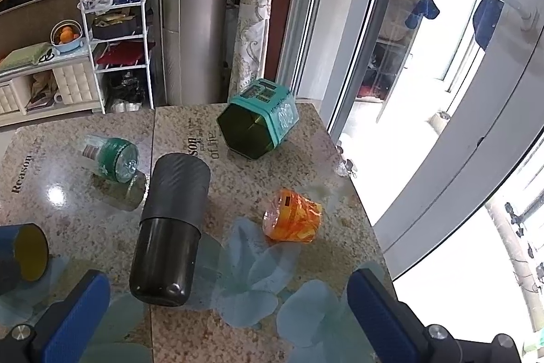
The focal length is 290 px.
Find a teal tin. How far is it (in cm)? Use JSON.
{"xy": [259, 116], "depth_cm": 38.7}
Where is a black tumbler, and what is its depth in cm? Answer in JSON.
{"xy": [161, 272], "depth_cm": 27.5}
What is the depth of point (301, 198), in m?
0.345
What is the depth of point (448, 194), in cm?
48.6
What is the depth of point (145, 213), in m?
0.315
